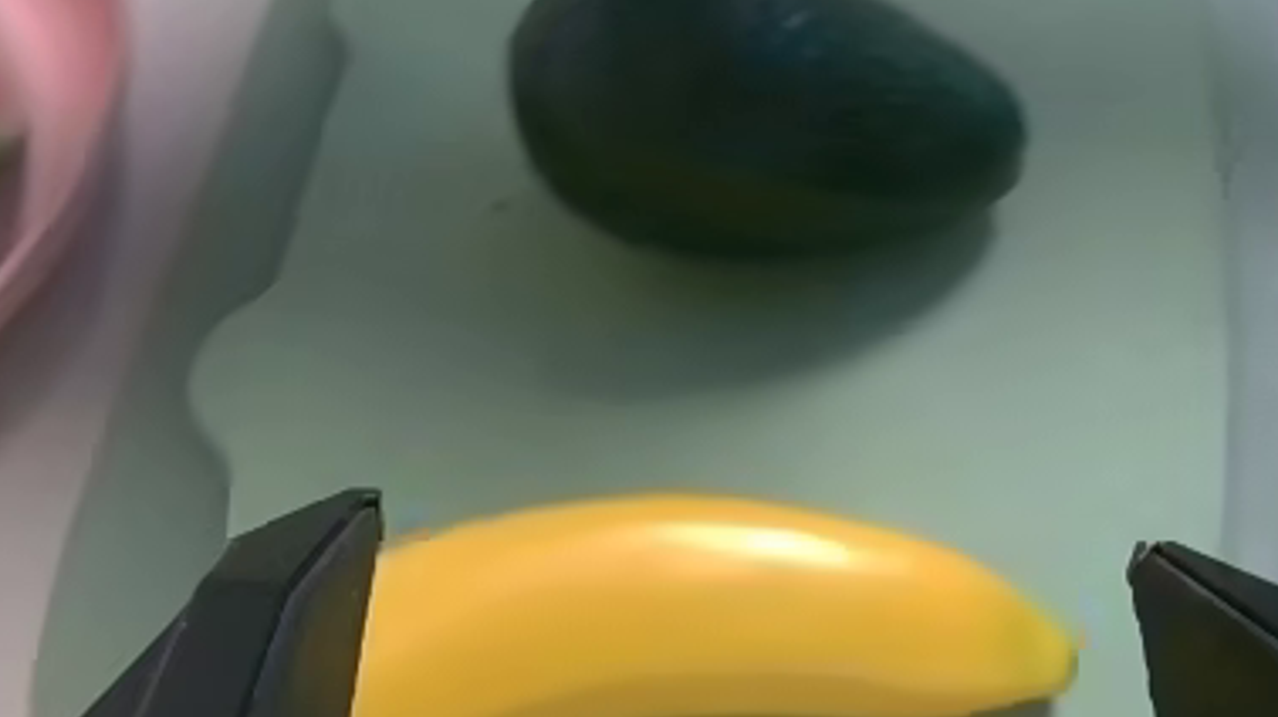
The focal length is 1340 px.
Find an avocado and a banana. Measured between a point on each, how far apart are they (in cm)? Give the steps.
Avocado: pixel (718, 99), depth ~ 21.5 cm
Banana: pixel (603, 613), depth ~ 19.0 cm
Difference across the image ~ 8.3 cm
Depth difference = 21.5 - 19.0 = 2.5 cm
Straight-line distance = sqrt(difference across the image**2 + depth difference**2) = sqrt(8.3**2 + 2.5**2) = 8.7 cm
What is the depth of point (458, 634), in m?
0.19
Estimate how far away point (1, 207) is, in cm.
27.4
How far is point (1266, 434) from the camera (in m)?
0.23
